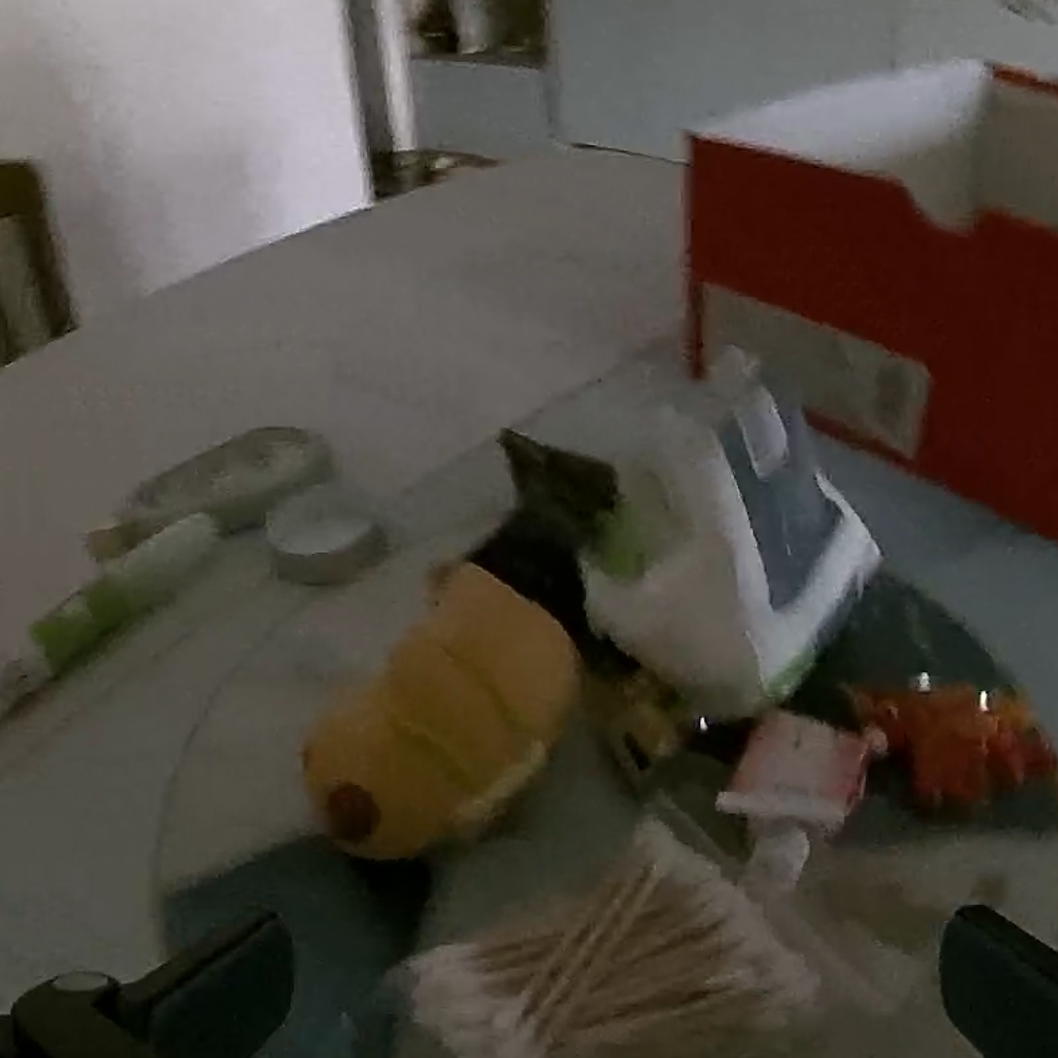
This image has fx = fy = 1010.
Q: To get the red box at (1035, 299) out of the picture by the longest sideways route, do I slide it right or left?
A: Left
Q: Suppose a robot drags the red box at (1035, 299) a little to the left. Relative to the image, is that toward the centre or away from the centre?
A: Toward the centre
